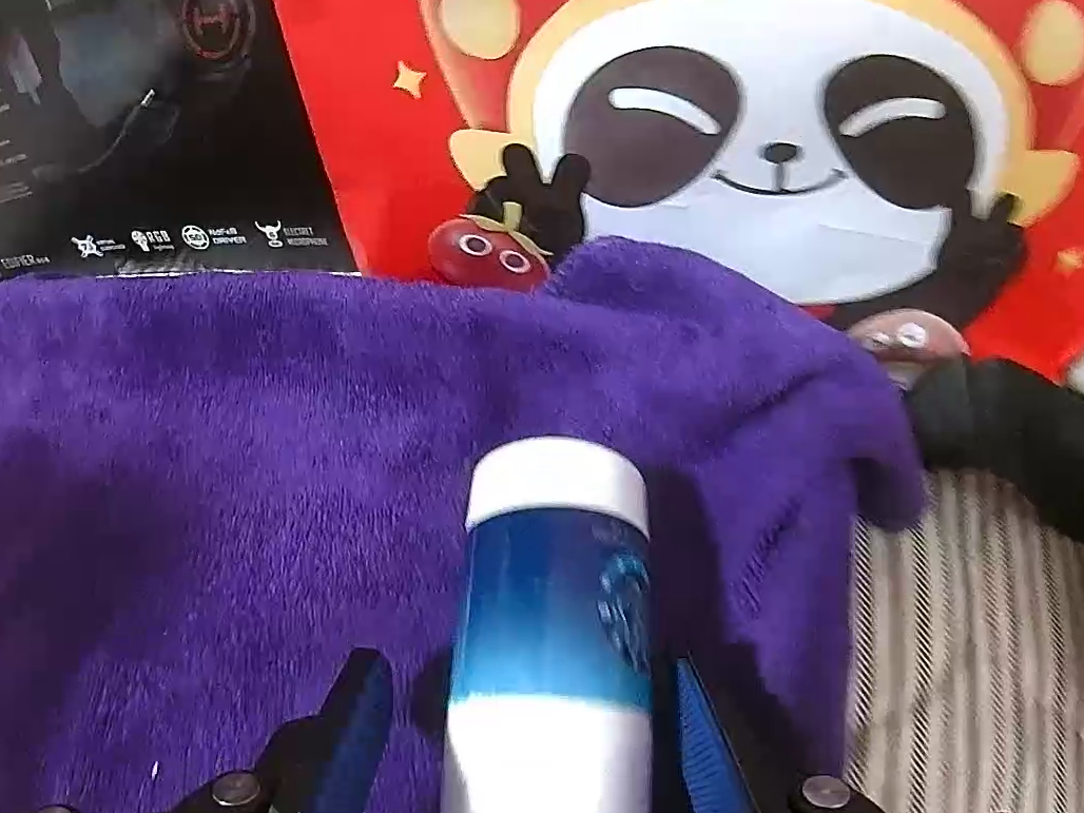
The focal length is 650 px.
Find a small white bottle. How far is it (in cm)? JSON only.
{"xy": [549, 698], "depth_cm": 9.6}
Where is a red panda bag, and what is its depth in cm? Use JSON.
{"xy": [872, 46], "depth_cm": 9.0}
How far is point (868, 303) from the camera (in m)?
0.14
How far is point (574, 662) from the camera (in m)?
0.10
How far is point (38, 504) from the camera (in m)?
0.16
